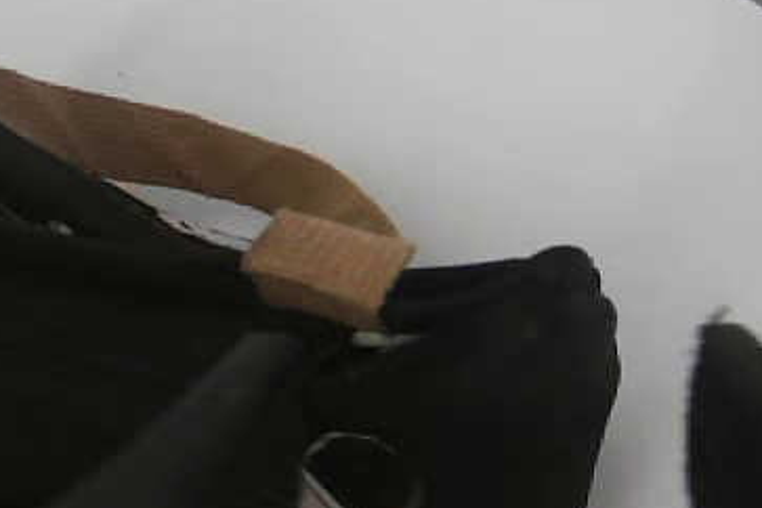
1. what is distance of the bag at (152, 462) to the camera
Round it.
9 centimetres
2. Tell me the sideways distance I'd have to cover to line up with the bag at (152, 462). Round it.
left 3 centimetres
